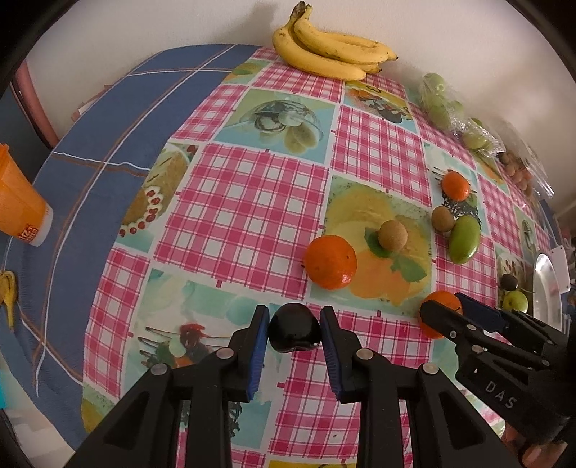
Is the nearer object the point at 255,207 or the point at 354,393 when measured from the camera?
the point at 354,393

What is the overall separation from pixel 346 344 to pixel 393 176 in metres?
0.196

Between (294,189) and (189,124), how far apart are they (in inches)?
5.86

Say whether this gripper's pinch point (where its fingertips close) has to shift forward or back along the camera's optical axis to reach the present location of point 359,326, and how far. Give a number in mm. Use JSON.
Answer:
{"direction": "forward", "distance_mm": 24}

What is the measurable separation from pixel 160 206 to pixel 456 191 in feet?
1.004

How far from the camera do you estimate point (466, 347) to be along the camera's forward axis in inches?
3.44

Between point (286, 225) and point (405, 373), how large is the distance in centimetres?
13.6

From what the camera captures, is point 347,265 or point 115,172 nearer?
point 347,265

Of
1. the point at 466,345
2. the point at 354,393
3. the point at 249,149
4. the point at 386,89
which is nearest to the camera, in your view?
the point at 354,393

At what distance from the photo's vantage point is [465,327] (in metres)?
0.102

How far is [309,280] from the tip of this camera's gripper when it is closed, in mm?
36

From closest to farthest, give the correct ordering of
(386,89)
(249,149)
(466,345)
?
(466,345) → (249,149) → (386,89)

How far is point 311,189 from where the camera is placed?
0.187m

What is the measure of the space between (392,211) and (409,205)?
0.026 metres

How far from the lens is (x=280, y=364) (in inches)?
5.44

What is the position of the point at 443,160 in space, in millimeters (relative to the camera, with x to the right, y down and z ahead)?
(213, -132, 238)

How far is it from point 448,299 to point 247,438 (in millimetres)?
186

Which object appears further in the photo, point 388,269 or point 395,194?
point 395,194

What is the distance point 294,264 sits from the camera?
0.537 ft

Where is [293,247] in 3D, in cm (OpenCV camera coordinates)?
(0.1, -0.5, 16.8)

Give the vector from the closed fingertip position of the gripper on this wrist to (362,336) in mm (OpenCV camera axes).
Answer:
(53, 28, 21)

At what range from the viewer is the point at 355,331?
0.153 meters

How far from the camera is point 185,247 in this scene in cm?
15.6

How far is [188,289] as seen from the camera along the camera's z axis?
14.6cm

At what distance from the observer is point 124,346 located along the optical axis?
0.122 metres

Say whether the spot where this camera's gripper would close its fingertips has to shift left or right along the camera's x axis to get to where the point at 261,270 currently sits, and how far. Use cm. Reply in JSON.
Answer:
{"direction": "left", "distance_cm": 2.2}

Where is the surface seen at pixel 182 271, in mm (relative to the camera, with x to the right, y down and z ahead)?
(-81, 14, 150)
